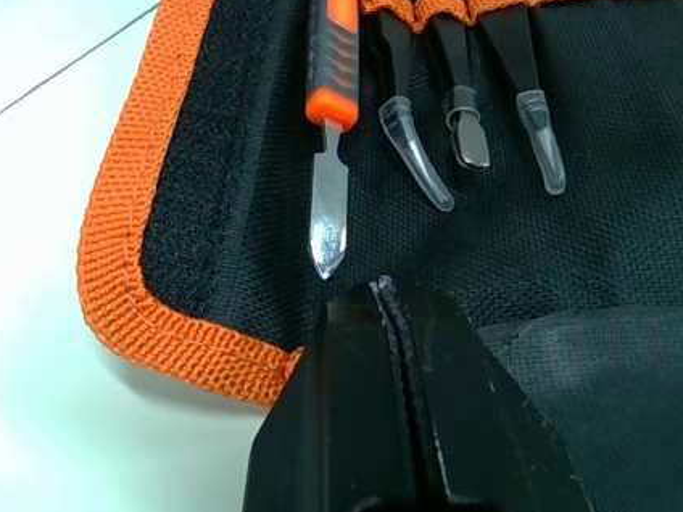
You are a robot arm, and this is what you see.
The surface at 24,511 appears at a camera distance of 94 mm.
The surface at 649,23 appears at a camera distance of 133 mm.
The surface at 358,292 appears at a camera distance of 92 mm.
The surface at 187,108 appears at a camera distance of 108 mm.
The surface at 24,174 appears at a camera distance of 142 mm.
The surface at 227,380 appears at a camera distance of 93 mm.
